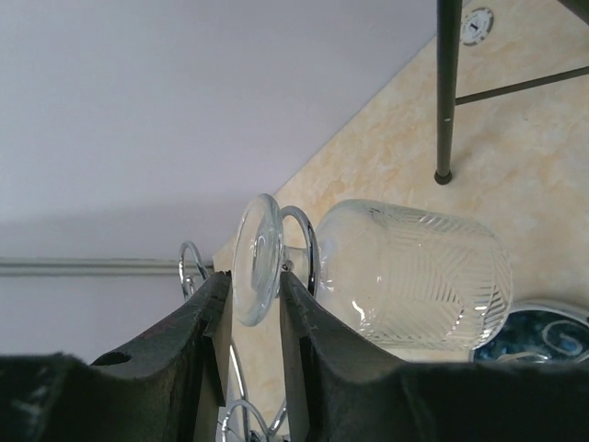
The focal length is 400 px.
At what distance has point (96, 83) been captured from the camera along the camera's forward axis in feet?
1.477

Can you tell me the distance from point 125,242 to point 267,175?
0.347 meters

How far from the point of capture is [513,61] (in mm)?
431

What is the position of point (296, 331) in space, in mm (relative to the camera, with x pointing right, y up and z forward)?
(0, -28, 102)

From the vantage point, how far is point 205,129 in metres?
0.568

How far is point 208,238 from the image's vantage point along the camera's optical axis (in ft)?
2.917

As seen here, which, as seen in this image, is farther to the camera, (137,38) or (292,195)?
(292,195)

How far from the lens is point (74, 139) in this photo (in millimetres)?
520

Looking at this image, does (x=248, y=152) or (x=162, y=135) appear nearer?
(x=162, y=135)

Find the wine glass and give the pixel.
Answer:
(417, 276)

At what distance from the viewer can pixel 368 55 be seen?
51.7 centimetres

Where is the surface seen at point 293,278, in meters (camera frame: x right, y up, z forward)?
(-0.001, -0.019, 0.133)

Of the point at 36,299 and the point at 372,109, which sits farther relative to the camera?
the point at 36,299

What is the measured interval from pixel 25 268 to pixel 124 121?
467mm

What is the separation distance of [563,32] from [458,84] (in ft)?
0.352

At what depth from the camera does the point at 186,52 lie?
446 millimetres

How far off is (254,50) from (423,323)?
0.392m

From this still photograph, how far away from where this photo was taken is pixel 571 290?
373 millimetres
